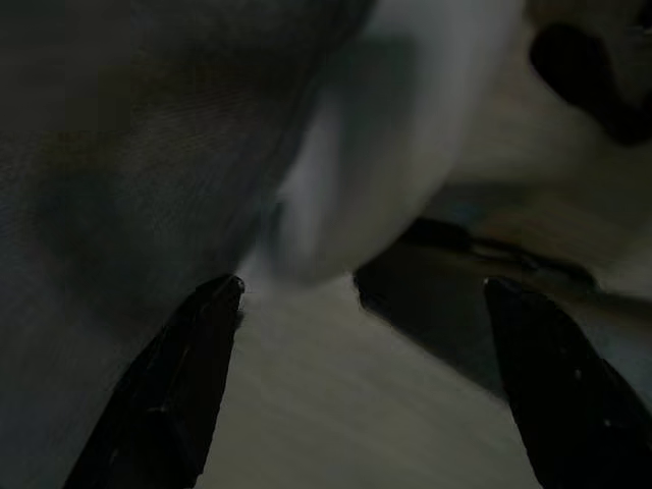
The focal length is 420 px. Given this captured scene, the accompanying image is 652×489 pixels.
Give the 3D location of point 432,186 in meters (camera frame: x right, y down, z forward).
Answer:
(0.058, -0.032, 0.236)

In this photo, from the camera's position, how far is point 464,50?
20.3cm

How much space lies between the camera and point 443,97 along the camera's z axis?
0.674 feet

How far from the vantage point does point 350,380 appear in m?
0.645

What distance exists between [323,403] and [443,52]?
22.98 inches

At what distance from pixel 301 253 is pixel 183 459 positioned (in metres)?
0.124

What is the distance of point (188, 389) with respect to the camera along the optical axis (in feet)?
0.246

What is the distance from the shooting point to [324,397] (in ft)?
2.165

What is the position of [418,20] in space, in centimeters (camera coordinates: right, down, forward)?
(4.0, -10.2, 18.9)

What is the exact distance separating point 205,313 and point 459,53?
0.596 ft

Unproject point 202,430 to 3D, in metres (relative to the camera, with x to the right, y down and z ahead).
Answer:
(-0.025, 0.037, 0.082)

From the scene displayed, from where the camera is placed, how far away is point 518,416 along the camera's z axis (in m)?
0.092

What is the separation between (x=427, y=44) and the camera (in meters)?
0.193

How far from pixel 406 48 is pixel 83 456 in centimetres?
19.0

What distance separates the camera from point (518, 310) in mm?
95

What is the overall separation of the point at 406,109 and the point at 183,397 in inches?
6.58

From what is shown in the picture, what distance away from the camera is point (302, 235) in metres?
0.189

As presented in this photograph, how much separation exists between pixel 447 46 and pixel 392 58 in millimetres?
32
